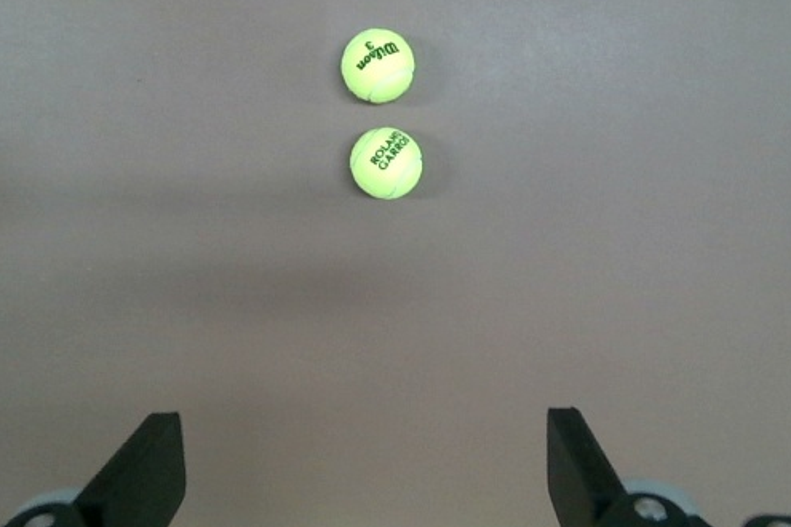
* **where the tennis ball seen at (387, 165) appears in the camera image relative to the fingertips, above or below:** above
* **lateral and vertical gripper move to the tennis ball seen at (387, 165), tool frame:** left by 0.003 meters, then up by 0.040 meters
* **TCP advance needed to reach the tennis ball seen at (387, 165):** 0.413 meters
